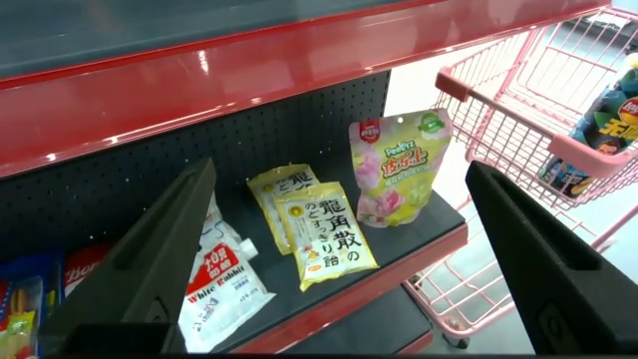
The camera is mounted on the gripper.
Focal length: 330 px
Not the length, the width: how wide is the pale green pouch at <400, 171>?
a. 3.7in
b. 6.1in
b. 6.1in
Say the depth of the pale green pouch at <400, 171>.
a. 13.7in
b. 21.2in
b. 21.2in
